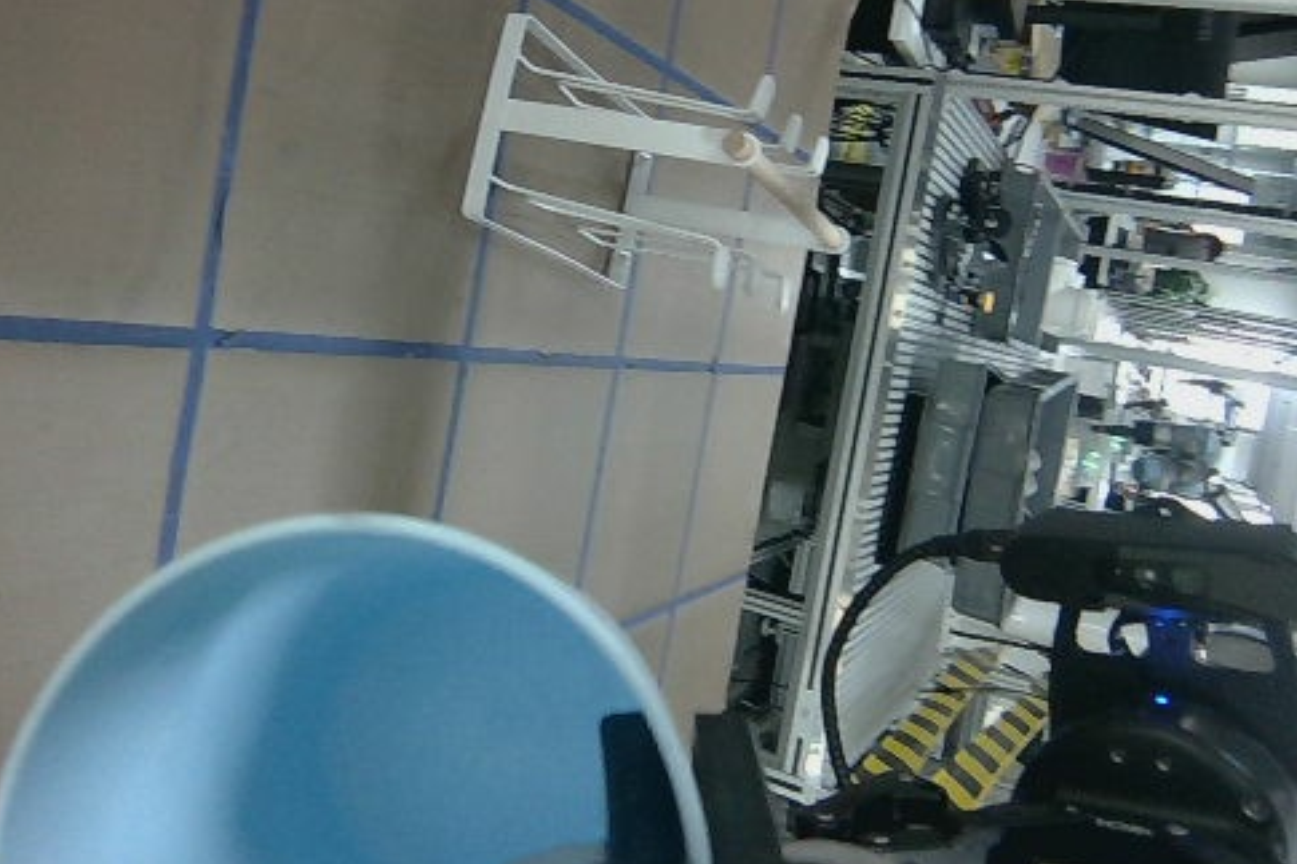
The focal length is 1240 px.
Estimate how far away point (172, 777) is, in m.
0.169
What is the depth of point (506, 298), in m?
0.644
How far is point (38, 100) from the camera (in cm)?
42.3
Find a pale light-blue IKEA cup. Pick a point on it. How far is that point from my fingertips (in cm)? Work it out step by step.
Where the fingertips would meet: at (675, 789), depth: about 16.0 cm
Pale light-blue IKEA cup: at (332, 715), depth: about 18.8 cm
Forward = object depth - fingertip depth = 18.8 - 16.0 = 2.8 cm
Right of the fingertips: about -5.0 cm
Down from the fingertips: about -0.1 cm
Straight-line distance = sqrt(forward^2 + right^2 + down^2) = sqrt(2.8^2 + (-5.0)^2 + (-0.1)^2) = 5.7 cm
